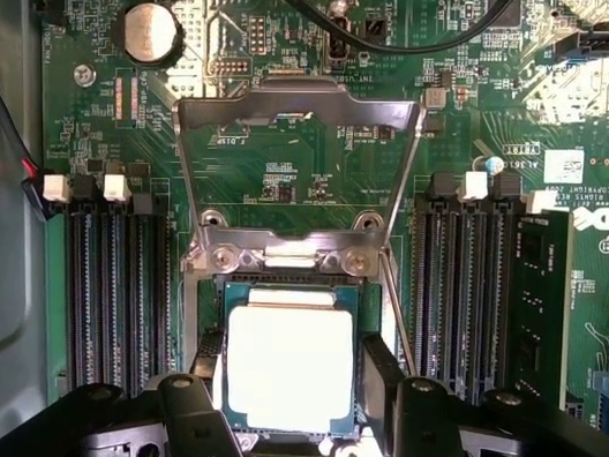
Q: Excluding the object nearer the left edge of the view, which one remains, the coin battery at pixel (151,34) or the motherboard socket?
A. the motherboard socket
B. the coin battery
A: A
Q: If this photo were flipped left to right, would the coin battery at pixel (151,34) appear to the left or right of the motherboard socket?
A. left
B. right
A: B
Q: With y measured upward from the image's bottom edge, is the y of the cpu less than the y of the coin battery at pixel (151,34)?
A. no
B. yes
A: B
